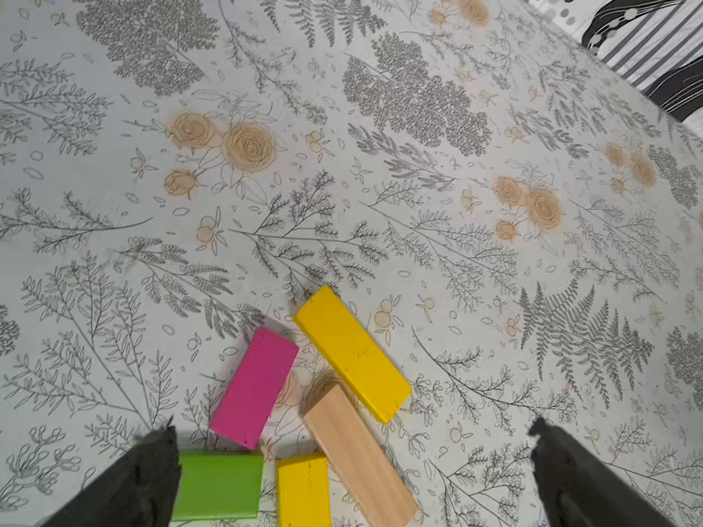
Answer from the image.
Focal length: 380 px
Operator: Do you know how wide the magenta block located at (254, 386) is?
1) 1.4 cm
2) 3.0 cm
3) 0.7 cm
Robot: 2) 3.0 cm
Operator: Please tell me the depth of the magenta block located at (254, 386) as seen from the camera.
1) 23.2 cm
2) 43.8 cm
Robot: 1) 23.2 cm
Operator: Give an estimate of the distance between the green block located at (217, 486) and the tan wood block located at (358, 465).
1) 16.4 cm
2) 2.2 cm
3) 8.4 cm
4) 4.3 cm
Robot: 3) 8.4 cm
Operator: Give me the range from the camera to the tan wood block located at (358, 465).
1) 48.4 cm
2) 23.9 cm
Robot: 2) 23.9 cm
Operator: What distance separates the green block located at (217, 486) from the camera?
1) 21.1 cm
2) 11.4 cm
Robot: 1) 21.1 cm
